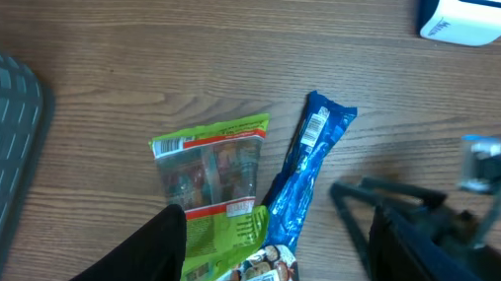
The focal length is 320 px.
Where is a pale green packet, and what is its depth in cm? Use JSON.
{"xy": [207, 154], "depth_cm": 35.0}
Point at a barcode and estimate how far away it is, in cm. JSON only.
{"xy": [316, 121], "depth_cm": 35.9}
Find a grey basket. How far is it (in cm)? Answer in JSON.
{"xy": [2, 97], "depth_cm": 29.5}
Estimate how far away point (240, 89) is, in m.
0.398
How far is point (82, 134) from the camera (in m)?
0.389
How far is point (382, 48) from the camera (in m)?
0.407
